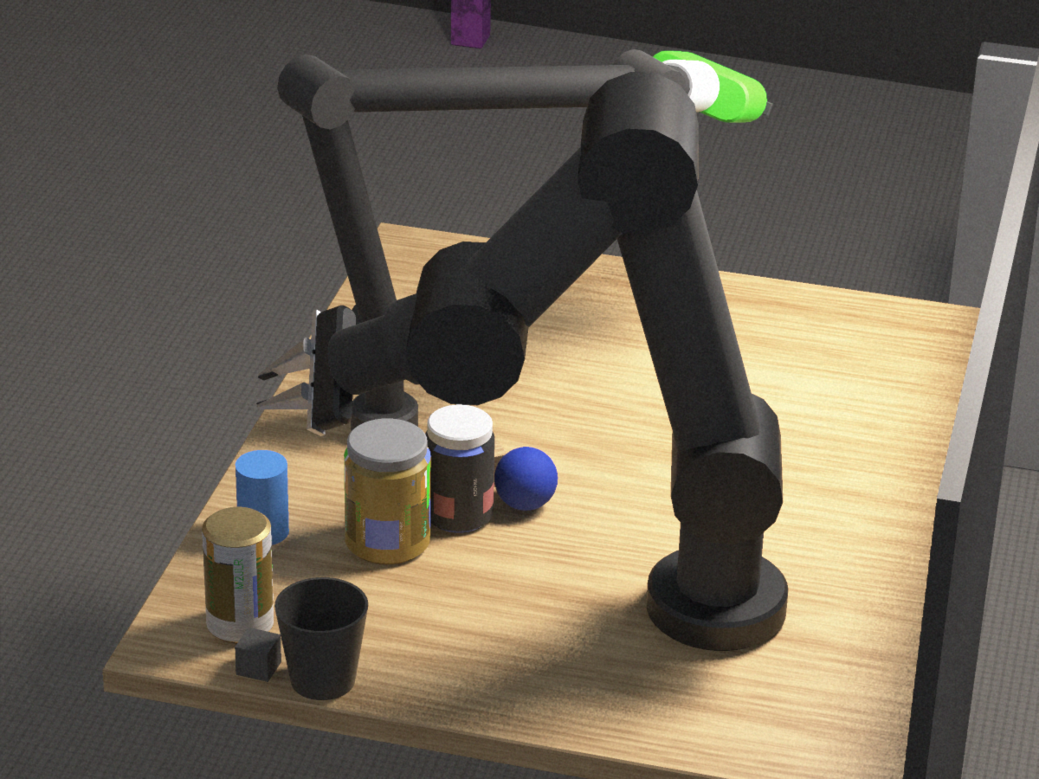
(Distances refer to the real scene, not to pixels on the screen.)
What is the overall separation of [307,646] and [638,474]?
1.725 feet

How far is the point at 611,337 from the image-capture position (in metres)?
3.275

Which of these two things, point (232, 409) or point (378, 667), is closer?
point (378, 667)

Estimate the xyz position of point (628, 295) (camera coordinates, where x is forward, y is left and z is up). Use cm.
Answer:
(335.8, -12.9, 11.1)

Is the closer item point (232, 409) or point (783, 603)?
point (783, 603)

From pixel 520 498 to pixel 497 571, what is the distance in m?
0.096

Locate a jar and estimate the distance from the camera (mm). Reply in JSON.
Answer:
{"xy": [461, 467], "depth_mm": 2885}

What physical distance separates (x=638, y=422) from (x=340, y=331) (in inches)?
22.36

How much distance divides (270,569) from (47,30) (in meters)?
3.268

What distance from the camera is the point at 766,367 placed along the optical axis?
10.587 feet

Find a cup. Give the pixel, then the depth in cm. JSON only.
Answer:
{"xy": [321, 634], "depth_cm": 263.8}

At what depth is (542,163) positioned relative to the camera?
5.353m

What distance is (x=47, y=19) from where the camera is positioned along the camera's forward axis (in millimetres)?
5847

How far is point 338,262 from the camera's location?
501.3 cm

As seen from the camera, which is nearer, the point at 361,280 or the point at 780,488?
the point at 780,488

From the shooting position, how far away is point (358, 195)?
2.893 meters

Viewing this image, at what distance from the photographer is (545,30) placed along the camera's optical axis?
5.854 meters

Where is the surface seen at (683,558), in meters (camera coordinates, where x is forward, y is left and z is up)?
(2.776, -0.161, -0.166)

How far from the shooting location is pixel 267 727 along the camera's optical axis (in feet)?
12.824
